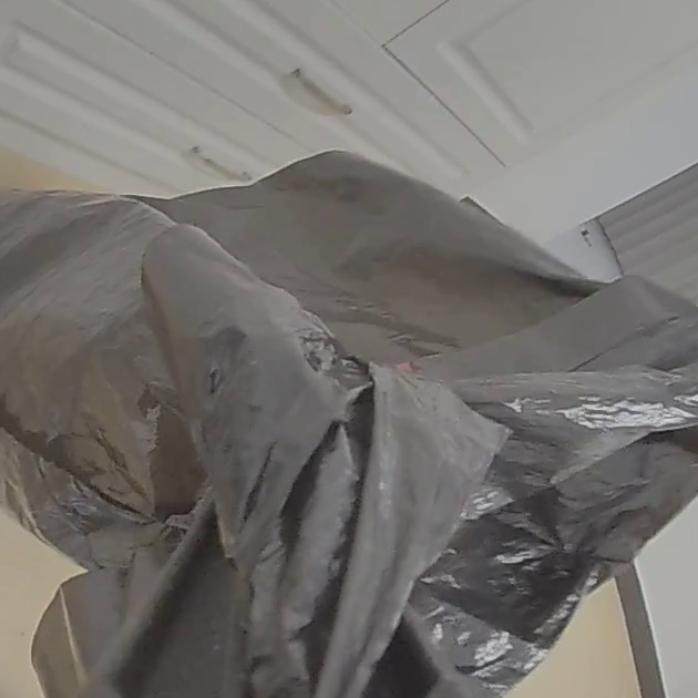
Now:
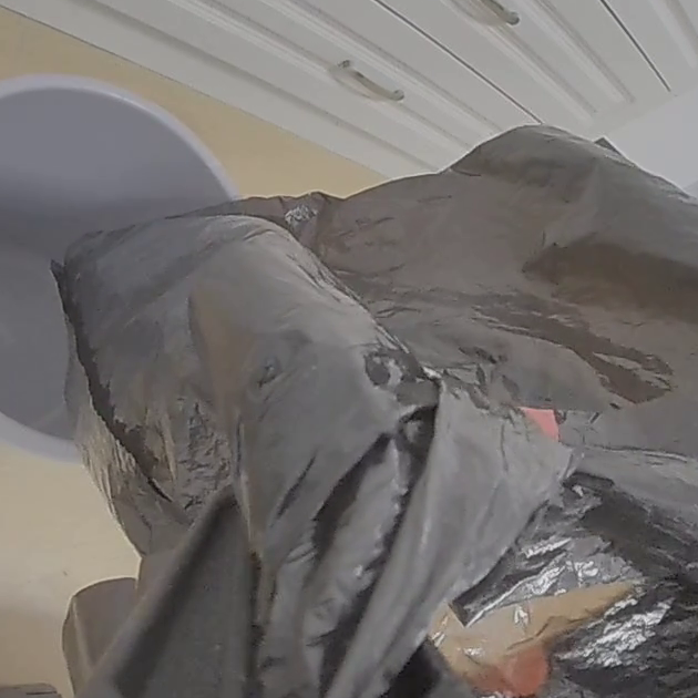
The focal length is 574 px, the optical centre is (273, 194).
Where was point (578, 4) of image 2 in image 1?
[407, 96]
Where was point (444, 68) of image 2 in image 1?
[288, 152]
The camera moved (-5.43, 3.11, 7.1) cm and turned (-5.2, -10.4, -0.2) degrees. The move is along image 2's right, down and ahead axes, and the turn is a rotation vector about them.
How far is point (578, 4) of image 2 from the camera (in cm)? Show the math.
Match in image 1: (407, 96)
Lens distortion: too large to triangulate
Depth ≈ 61.8 cm
